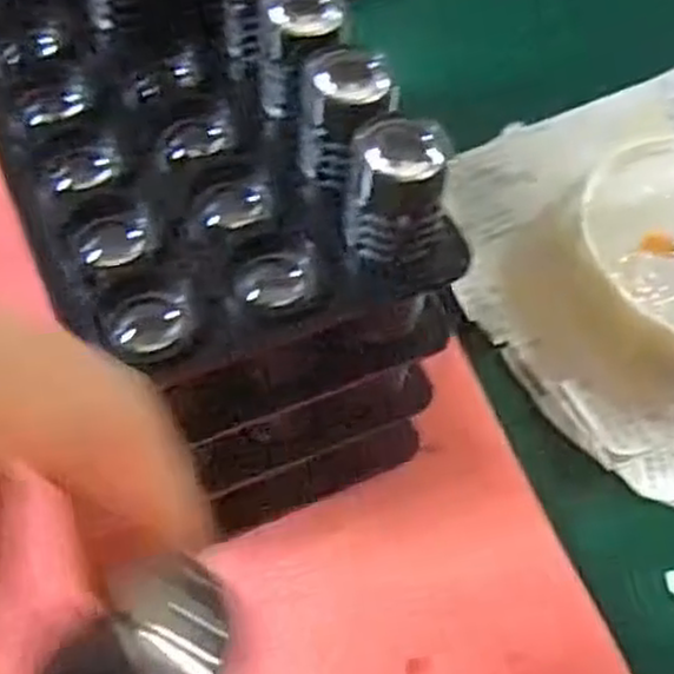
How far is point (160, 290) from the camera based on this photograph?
213 millimetres

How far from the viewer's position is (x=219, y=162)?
0.784 feet

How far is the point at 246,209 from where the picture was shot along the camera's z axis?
22.9 cm

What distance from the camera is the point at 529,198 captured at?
38.6 cm

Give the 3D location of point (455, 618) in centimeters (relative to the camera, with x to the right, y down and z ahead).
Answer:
(3.7, 8.8, 27.3)

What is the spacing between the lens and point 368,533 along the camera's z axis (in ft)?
0.935

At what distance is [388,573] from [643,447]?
11.1 cm

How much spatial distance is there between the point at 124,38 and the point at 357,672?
0.202 meters

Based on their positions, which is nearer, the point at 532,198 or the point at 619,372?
the point at 619,372

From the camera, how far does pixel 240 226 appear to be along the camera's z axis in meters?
0.225

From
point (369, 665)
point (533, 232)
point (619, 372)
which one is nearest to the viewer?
point (369, 665)

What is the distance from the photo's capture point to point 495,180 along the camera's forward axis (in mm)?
393

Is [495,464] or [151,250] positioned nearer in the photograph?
[151,250]

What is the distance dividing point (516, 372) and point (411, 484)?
2.72 inches

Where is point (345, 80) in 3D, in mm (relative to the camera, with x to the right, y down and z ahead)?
(2, -62, 210)

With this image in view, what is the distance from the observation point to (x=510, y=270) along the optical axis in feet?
1.190

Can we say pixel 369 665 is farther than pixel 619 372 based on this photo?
No

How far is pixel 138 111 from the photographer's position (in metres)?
0.247

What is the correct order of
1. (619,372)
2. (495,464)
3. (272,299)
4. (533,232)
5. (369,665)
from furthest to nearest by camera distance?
(533,232), (619,372), (495,464), (369,665), (272,299)

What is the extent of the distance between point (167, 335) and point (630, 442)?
19.1 cm

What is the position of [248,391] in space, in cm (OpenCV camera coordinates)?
(-2.3, 1.4, 22.8)

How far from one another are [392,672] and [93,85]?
0.194 m

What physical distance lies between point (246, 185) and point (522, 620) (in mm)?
158
